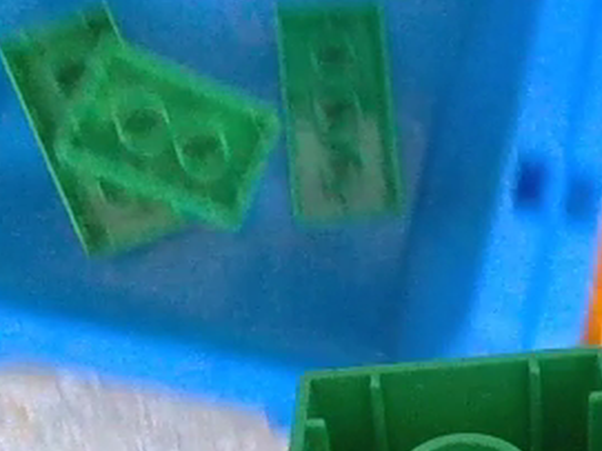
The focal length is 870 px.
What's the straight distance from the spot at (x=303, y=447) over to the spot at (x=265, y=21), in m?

0.213 metres

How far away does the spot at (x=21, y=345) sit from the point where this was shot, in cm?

22.1 centimetres

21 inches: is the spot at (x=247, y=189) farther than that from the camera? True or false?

false

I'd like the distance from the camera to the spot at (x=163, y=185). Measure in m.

0.231 metres

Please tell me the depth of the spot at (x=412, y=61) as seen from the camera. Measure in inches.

10.9 inches

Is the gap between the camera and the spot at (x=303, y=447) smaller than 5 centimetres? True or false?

false

